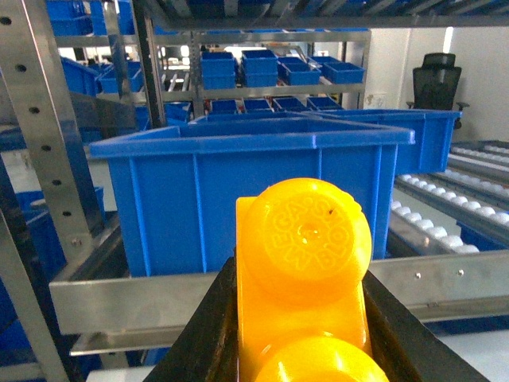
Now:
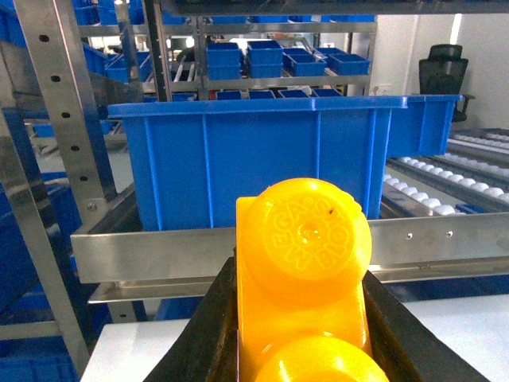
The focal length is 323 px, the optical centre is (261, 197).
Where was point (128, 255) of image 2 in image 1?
[113, 303]
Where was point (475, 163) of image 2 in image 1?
[477, 182]
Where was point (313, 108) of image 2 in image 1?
[314, 145]
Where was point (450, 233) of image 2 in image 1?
[461, 272]
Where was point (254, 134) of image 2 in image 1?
[250, 172]
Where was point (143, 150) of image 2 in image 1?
[128, 192]
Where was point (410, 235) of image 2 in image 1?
[419, 274]
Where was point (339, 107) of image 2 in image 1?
[342, 143]
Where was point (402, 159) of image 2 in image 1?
[402, 177]
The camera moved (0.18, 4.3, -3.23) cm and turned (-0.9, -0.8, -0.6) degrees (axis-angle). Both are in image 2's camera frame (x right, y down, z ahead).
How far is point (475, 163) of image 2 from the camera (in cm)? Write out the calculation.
In image 1: (477, 182)
Lens distortion: small
Without the rotation = (477, 182) rotated by (0.9, 0.8, 0.6) degrees = (484, 179)
Disparity in y = 179 - 163 = 16 px
Pixels from centre = 179 - 197 = -18 px
Depth = (focal length * move down - pixels from centre * move ahead) / disparity = (323 * 4.3 - (-18) * (-3.23)) / 16 = (1388.9 - 58.14) / 16 = 1330.76 / 16 = 83.2 cm
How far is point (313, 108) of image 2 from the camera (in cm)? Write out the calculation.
In image 1: (314, 145)
Lens distortion: small
Without the rotation = (314, 145) rotated by (0.9, 0.8, 0.6) degrees = (319, 140)
Disparity in y = 140 - 108 = 32 px
Pixels from centre = 140 - 197 = -57 px
Depth = (focal length * move down - pixels from centre * move ahead) / disparity = (323 * 4.3 - (-57) * (-3.23)) / 32 = (1388.9 - 184.11) / 32 = 1204.79 / 32 = 37.6 cm
